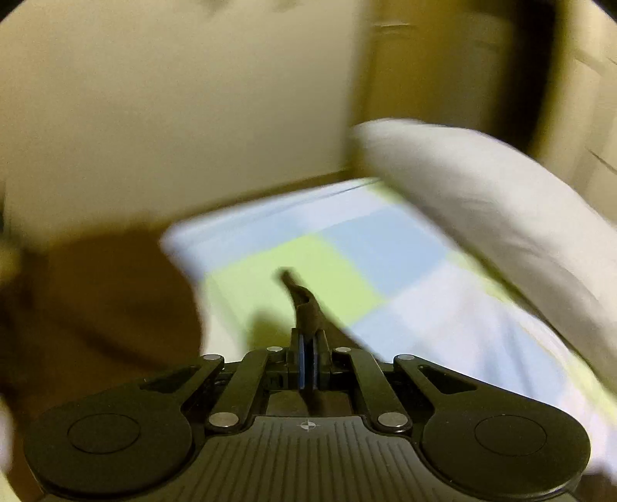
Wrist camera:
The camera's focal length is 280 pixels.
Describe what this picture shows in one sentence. A black gripper is in front of a bed with a blue, green and white checked sheet and a white pillow, with a pale wall and something brown on the left in the blurry background.
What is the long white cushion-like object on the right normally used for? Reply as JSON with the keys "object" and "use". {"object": "pillow", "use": "resting the head on while lying down"}
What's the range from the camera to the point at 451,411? approx. 58 mm
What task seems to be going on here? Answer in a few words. Possibly handling bedding or making a bed
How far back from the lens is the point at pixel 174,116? approx. 848 mm
